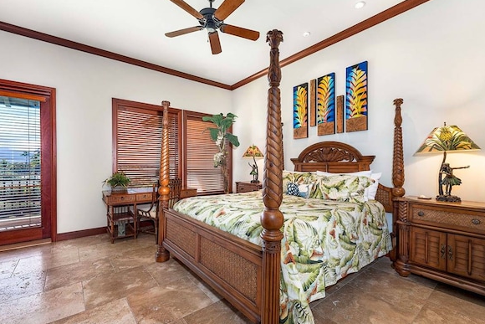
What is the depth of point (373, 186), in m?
2.857
